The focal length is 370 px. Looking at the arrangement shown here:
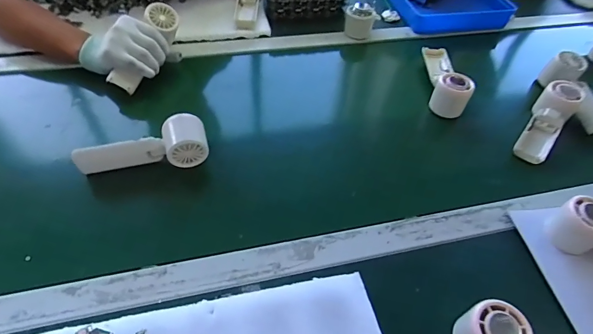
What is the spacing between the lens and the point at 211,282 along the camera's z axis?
41.5cm

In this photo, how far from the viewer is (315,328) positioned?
365 millimetres

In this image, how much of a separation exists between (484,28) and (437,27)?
0.11 metres

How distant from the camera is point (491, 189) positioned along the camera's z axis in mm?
549

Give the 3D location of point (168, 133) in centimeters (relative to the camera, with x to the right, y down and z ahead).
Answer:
(-17.3, -4.5, 49.7)

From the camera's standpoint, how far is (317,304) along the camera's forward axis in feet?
1.24

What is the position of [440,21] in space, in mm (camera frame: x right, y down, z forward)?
(304, -307, 780)

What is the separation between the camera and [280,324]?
1.200ft

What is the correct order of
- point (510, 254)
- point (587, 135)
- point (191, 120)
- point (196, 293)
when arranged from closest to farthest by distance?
point (196, 293)
point (510, 254)
point (191, 120)
point (587, 135)

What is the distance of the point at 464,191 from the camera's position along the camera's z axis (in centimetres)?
55.0

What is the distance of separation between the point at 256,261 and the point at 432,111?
0.41 m

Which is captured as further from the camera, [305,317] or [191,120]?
[191,120]

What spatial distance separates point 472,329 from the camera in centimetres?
35.8

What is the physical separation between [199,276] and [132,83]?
13.56 inches

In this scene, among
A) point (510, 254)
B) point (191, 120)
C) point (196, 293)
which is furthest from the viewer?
point (191, 120)

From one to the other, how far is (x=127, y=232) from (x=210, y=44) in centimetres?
39.3

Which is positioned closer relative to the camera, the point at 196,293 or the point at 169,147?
the point at 196,293

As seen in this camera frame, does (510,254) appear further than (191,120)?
No

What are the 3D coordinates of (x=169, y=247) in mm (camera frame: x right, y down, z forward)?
(-166, 105, 482)

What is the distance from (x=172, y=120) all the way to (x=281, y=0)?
0.41 m

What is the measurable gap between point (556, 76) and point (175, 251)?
700mm

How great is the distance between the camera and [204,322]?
35.9cm

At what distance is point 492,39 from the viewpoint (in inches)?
33.67
